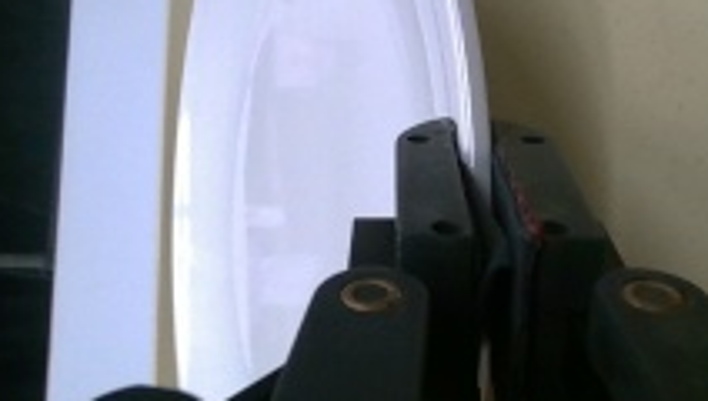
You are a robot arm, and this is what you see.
From the camera's viewpoint, the closer of point (138, 355) and point (55, 125) is point (138, 355).
Point (215, 269) and point (138, 355) are 10 cm apart.
Point (348, 145) has a depth from the camera of 20 cm.
In this image, the depth of point (215, 269) is roughly 26 cm.
Measured from the camera, point (659, 81) is 13 cm away.
